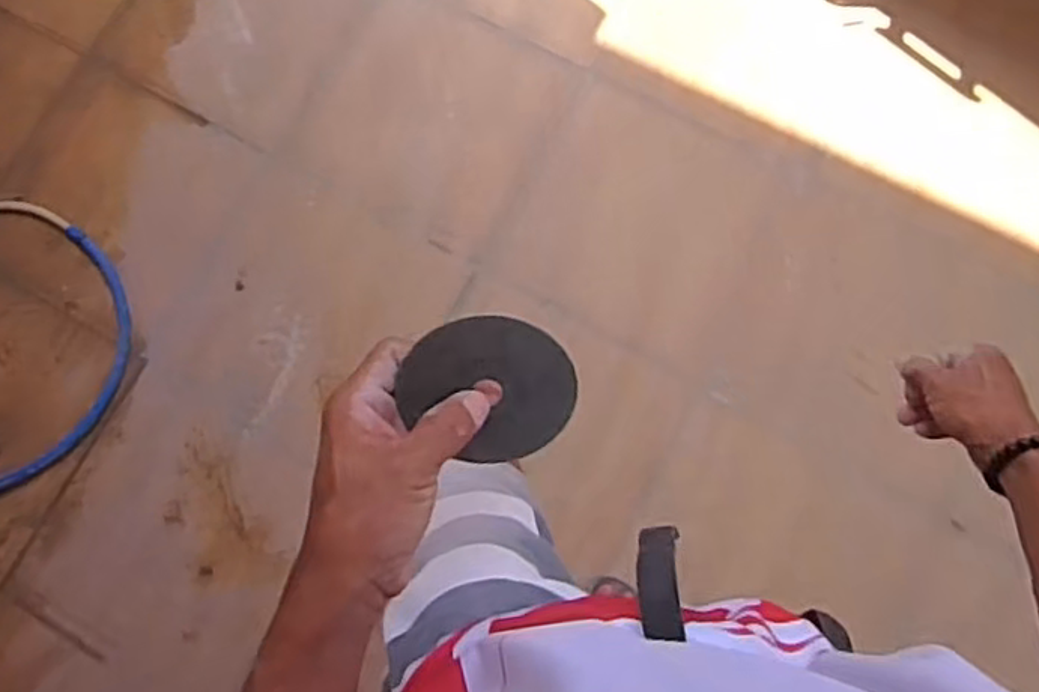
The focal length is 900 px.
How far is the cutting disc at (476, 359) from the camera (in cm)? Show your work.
Edge pixels: (392, 388), (578, 388)
Actual size ~ 9.3 cm
Apparent size = 578 - 392 = 186 px
Distance from the camera = focal length * actual size / apparent size = 900 * 9.3 / 186 = 45.0 cm
